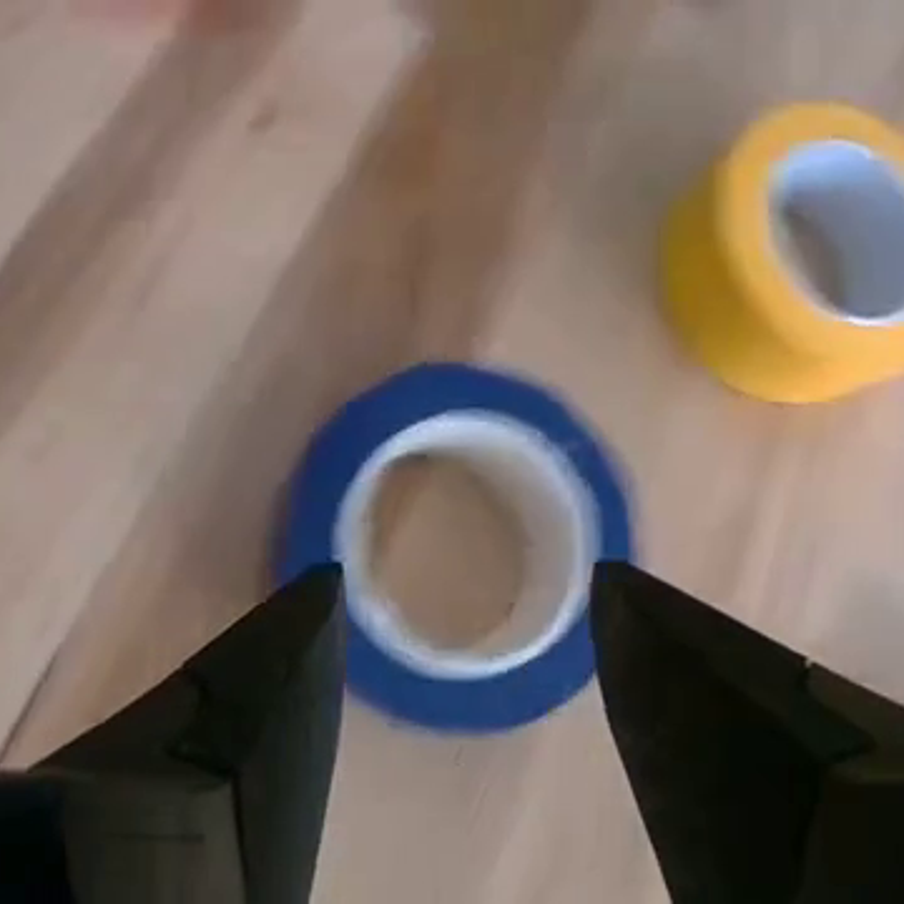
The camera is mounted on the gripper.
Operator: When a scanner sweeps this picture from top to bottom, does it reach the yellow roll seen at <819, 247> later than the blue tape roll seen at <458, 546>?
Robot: no
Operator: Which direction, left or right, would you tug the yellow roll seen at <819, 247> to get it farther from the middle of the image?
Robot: right
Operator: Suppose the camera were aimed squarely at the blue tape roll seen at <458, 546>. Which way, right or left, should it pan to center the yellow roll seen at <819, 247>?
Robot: right
